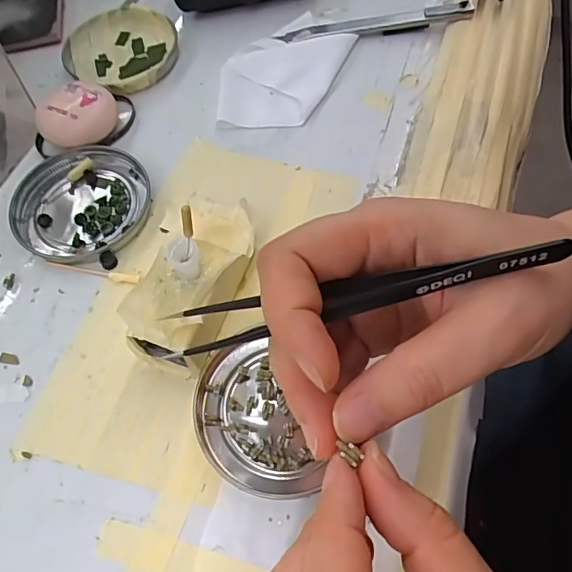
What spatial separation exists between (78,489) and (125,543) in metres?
0.032

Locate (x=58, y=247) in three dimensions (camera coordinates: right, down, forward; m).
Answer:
(-0.129, -0.022, 0.283)

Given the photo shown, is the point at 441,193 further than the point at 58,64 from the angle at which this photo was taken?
No

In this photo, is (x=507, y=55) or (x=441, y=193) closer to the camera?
(x=441, y=193)

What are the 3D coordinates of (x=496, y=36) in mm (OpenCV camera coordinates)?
(138, -163, 334)

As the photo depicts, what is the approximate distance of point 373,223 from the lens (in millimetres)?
158

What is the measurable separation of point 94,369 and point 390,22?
294 millimetres

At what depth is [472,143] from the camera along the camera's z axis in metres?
0.300

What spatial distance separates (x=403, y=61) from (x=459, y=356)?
0.263 meters

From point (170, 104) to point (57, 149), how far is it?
0.079 m

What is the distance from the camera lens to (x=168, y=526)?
213 millimetres

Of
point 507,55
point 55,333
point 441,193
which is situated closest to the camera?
point 55,333

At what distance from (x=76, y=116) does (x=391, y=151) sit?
19.1 centimetres

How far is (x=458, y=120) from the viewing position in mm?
307

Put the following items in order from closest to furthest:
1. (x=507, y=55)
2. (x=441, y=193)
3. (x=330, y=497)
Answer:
(x=330, y=497) → (x=441, y=193) → (x=507, y=55)

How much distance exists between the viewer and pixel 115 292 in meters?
0.267

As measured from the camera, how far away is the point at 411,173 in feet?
0.969

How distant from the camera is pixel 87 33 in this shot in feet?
1.193

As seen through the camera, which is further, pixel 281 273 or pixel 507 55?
pixel 507 55

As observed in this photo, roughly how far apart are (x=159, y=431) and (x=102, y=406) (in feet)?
0.103

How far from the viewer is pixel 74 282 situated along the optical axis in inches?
10.71

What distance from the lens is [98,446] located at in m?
0.230

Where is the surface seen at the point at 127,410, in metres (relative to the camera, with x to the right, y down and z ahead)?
(-0.076, 0.059, 0.237)
